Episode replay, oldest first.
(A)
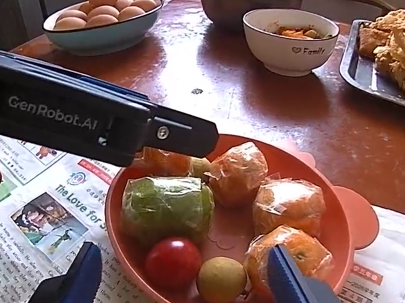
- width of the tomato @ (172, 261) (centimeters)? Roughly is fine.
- I'd estimate 3 cm.
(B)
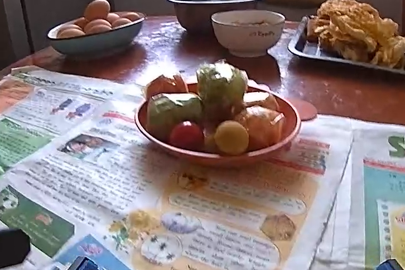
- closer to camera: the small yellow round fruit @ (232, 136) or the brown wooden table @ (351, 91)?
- The small yellow round fruit is closer to the camera.
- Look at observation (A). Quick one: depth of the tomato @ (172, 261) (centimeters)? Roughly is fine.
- It's roughly 16 cm from the lens.
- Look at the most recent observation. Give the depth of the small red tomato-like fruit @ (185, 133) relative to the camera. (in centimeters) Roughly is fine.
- Somewhere near 28 cm.
